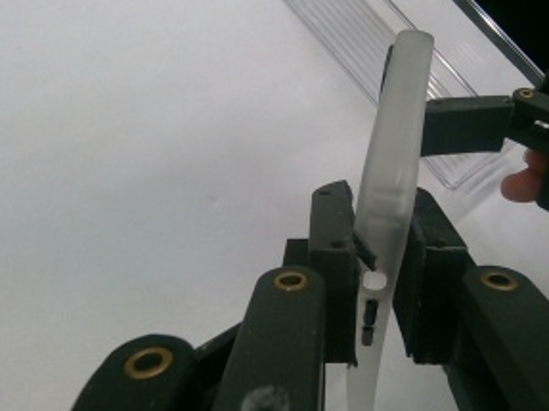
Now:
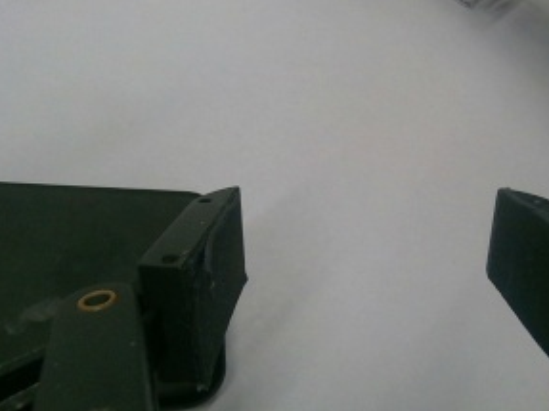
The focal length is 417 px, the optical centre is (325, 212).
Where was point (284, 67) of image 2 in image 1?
[232, 272]
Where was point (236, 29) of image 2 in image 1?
[196, 224]
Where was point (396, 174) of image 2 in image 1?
hidden
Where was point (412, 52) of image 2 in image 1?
hidden
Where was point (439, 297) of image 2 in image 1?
out of view
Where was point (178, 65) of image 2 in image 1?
[125, 271]
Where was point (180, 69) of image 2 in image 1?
[126, 276]
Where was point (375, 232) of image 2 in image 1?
out of view
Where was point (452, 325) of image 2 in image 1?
out of view
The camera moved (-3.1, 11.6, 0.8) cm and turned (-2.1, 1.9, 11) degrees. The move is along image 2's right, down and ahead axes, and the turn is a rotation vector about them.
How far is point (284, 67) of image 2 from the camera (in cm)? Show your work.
Match in image 1: (232, 272)
Lens distortion: small
Without the rotation = (232, 272) rotated by (2.1, -1.9, -11) degrees = (230, 275)
Disparity in y = 275 − 67 = 208 px
Pixels from centre = 275 − 212 = 63 px
Depth = (focal length × move down − pixels from centre × move ahead) / disparity = (417 × 11.6 − 63 × 0.8) / 208 = (4837.2 − 50.4) / 208 = 4786.8 / 208 = 23.0 cm
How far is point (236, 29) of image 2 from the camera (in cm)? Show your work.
Match in image 1: (196, 224)
Lens distortion: small
Without the rotation = (196, 224) rotated by (2.1, -1.9, -11) degrees = (184, 235)
Disparity in y = 235 − 29 = 206 px
Pixels from centre = 235 − 212 = 23 px
Depth = (focal length × move down − pixels from centre × move ahead) / disparity = (417 × 11.6 − 23 × 0.8) / 206 = (4837.2 − 18.4) / 206 = 4818.8 / 206 = 23.4 cm
